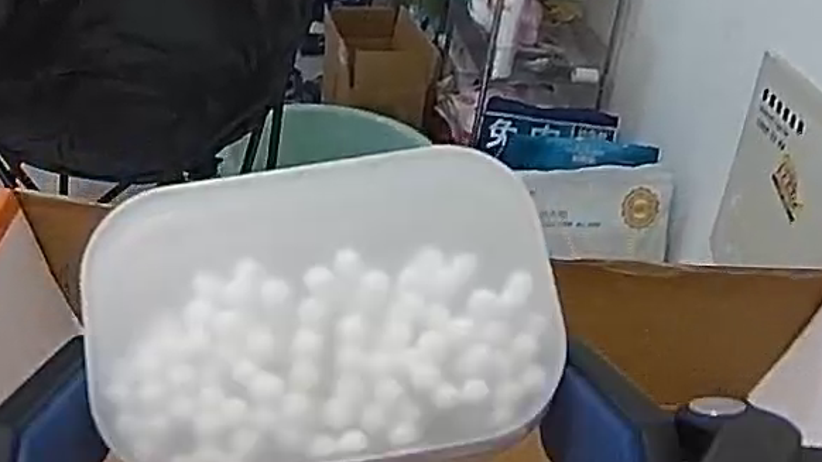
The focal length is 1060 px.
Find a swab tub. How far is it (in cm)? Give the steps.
Position in the image: (321, 320)
Endpoints: (87, 378), (556, 287)
Size in pixels = √((556 − 87)² + (378 − 287)²) = 478 px
Actual size ≈ 5.9 cm
Depth = focal length × actual size / size in pixels = 1060 × 5.9 / 478 = 13.1 cm
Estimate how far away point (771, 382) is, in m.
0.392
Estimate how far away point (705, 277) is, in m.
0.377
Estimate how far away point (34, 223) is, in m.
0.369
